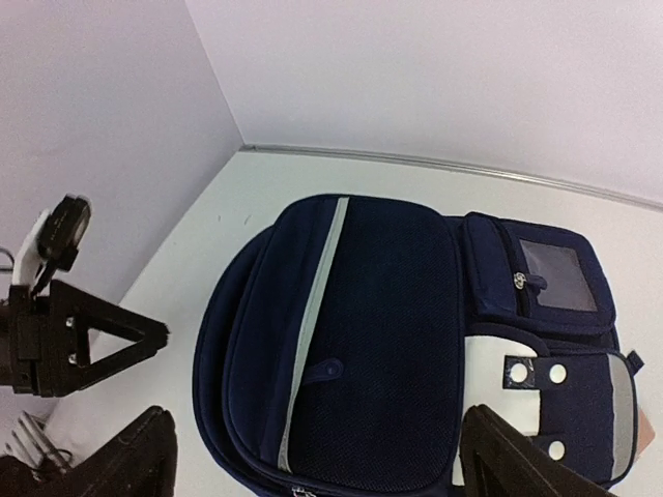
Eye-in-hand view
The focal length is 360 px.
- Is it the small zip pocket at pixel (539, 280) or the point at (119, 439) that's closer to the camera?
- The point at (119, 439)
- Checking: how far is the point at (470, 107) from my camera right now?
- 527 mm
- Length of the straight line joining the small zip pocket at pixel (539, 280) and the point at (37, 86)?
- 674 mm
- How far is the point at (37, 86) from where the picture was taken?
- 372 mm
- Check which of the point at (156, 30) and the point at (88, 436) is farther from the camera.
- The point at (156, 30)
